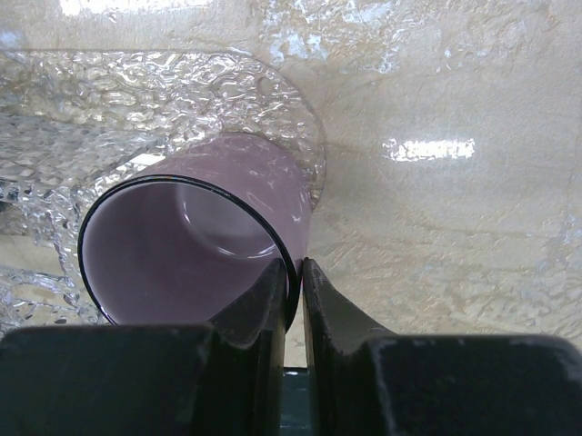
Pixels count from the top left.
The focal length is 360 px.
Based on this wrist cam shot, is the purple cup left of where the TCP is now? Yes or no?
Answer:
yes
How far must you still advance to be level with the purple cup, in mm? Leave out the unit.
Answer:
38
